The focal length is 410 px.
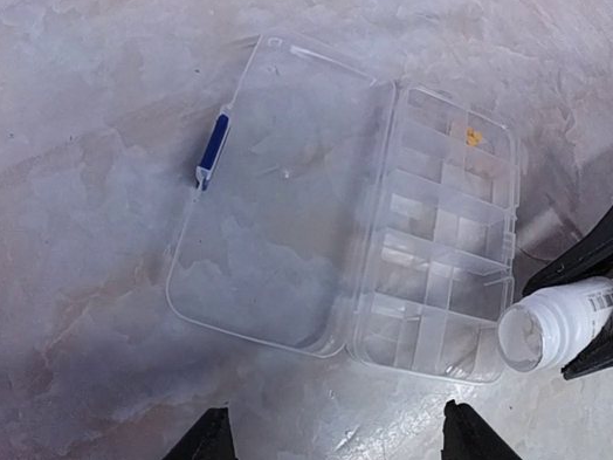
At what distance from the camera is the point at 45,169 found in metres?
0.148

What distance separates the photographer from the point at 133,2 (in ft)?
0.584

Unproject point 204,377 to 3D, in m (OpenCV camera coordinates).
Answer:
(-0.038, 0.054, 0.142)

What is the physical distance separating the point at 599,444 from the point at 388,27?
0.872ft

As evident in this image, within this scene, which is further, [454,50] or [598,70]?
[598,70]

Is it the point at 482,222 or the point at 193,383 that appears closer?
the point at 193,383

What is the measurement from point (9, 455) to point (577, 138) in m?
0.344

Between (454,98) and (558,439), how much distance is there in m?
0.189

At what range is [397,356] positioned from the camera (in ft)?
0.525

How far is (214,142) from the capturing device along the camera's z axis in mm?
156

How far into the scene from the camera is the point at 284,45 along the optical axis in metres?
0.189

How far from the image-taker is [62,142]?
0.500 feet

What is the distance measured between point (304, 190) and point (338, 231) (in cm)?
2.2

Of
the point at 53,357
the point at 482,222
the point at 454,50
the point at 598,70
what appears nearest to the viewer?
the point at 53,357

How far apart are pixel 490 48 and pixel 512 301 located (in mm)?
158

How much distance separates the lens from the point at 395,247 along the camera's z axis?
17.3 cm

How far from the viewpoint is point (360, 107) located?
0.189 m

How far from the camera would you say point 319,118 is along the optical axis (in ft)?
0.597

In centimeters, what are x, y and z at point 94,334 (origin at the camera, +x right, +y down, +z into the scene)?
(-7.9, 3.9, 13.7)

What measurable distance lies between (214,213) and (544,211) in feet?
0.557

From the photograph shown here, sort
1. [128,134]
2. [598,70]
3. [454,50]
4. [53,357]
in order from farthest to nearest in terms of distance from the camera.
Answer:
[598,70] > [454,50] > [128,134] > [53,357]

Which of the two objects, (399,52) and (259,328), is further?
(399,52)

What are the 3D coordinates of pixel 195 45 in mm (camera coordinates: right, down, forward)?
(-54, -87, 179)
